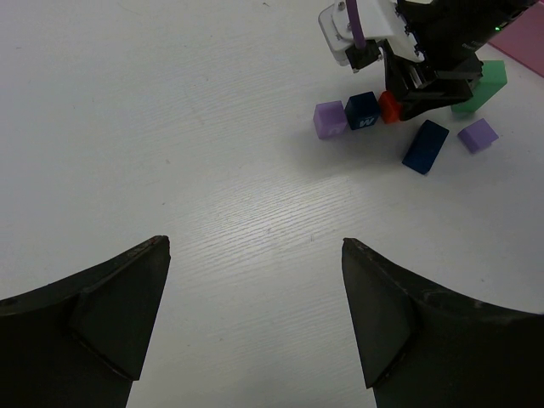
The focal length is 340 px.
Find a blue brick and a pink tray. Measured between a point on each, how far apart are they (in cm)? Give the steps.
Blue brick: at (425, 146), depth ≈ 38.5 cm
Pink tray: at (529, 38), depth ≈ 39.9 cm
Offset across the image ≈ 18.7 cm
Depth offset = 39.9 − 38.5 = 1.4 cm
Straight-line distance = √(offset across the image² + depth offset²) = √(18.7² + 1.4²) = 18.8 cm
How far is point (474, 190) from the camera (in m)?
0.383
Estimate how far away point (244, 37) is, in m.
0.442
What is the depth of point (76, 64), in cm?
43.5
